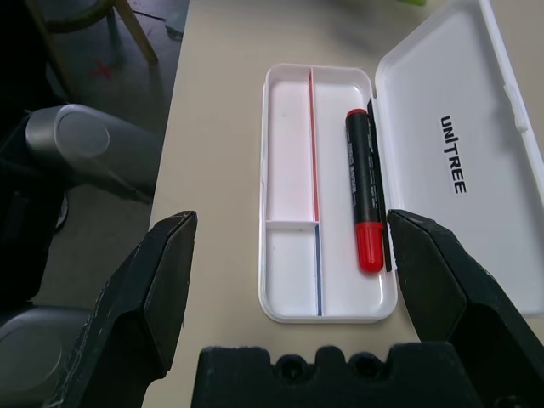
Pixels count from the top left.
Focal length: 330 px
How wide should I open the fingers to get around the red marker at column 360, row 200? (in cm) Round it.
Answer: 2 centimeters
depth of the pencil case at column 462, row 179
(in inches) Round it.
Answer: 8 inches
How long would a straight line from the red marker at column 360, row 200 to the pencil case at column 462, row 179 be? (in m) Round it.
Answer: 0.06 meters
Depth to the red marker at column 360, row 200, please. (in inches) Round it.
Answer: 9 inches
